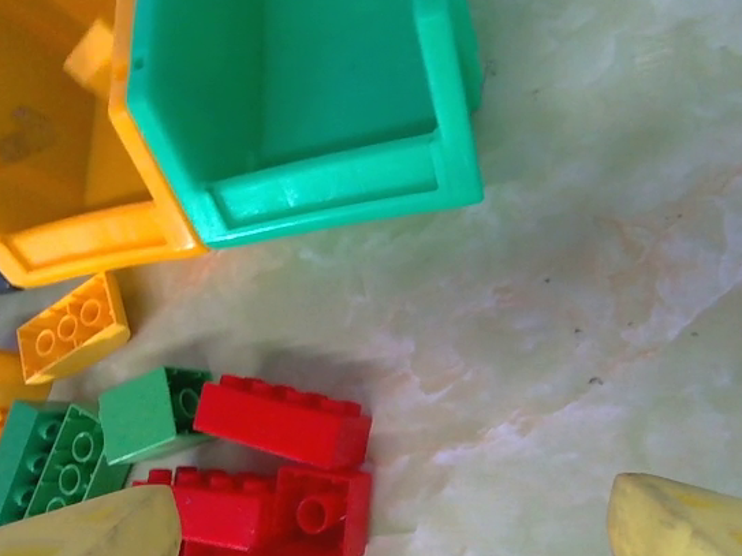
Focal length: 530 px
### After spinning the image half a turn, is the green lego at (33, 425) on the left-hand side?
no

### If the orange bin at (43, 183) were pushed to the right in the image, would it end up nearer the photo's centre?
yes

